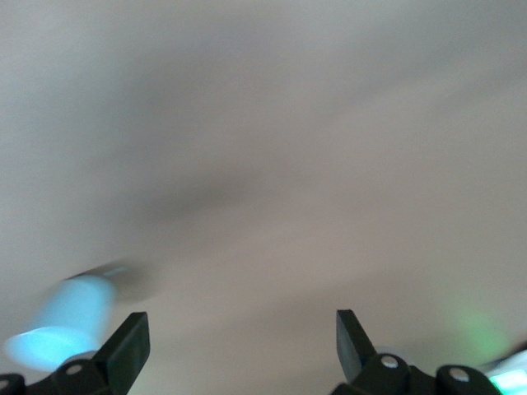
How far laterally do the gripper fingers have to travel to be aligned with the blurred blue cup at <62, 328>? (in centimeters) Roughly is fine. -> It comes to 18 cm left.
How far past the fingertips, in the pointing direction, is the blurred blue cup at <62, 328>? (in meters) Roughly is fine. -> About 0.13 m.
